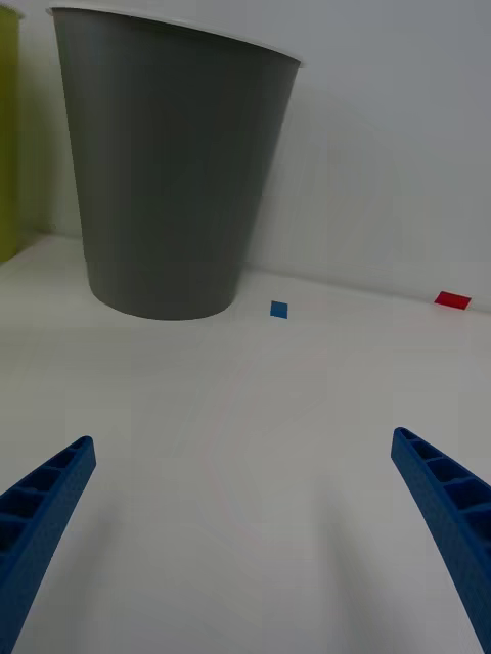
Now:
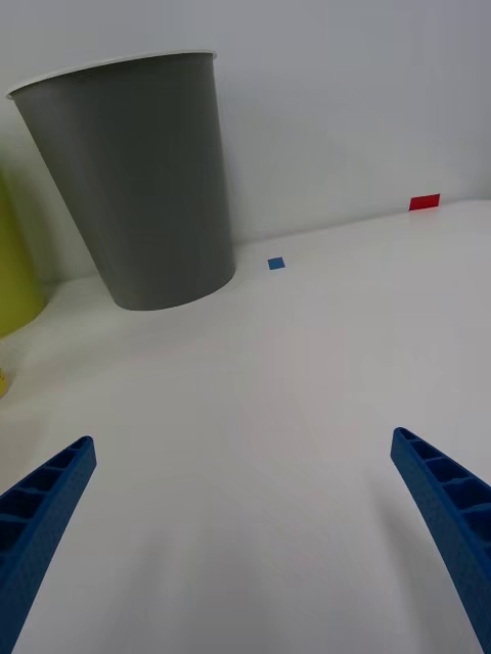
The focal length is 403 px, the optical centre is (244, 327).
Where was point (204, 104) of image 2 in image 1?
[270, 114]
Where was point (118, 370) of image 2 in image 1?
[52, 380]
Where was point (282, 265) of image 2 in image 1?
[285, 314]
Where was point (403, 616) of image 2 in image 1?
out of view
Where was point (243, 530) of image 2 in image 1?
out of view
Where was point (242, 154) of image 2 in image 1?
[289, 178]
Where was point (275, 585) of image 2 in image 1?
out of view
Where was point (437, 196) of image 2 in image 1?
[467, 300]
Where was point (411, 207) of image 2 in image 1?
[438, 301]
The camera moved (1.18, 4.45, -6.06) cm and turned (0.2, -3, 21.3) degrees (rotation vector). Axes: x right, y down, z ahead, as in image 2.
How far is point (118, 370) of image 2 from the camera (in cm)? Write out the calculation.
Same point in image 1: (52, 380)
Lens distortion: small
With the camera's turn undone = (52, 380) rotated by (-0.2, 3, -21.3) degrees = (108, 441)
Parallax in y = 441 - 370 = 71 px
Pixels from centre = 441 - 327 = 114 px
Depth = (focal length × move down - pixels from centre × move ahead) / parallax = (403 × 4.45 - 114 × (-6.06)) / 71 = (1793.35 - (-690.84)) / 71 = 2484.19 / 71 = 35.0 cm
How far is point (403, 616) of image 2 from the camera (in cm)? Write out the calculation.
Same point in image 1: out of view, so can't triangulate
Estimated depth ≈ 15.1 cm
